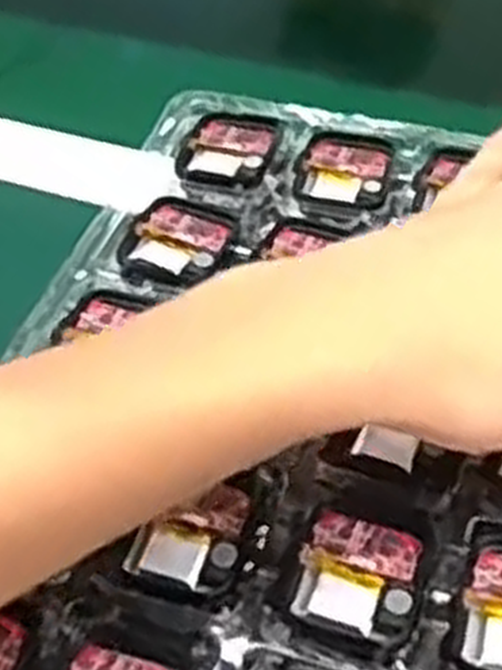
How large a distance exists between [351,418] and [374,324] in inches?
0.96

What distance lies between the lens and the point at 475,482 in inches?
13.07

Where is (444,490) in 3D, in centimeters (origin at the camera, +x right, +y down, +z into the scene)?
(5.9, 4.6, 33.3)

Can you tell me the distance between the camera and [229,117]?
1.483 ft

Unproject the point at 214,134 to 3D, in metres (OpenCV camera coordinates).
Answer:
(-0.015, -0.083, 0.446)

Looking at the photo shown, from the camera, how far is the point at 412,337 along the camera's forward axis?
0.28 meters

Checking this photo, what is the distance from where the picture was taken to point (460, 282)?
0.29 metres

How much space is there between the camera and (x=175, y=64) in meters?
0.64

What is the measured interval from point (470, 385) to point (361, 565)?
0.07 metres

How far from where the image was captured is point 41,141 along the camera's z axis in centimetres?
56.8

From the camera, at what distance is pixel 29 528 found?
0.26m

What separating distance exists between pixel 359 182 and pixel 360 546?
0.16 metres

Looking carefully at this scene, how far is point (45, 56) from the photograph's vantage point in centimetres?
62.1

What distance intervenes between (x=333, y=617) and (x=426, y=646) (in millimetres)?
26

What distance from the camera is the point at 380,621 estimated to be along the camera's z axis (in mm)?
306

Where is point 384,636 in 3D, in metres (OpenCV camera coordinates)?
(0.036, 0.080, 0.304)

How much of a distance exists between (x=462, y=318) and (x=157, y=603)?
11.8cm
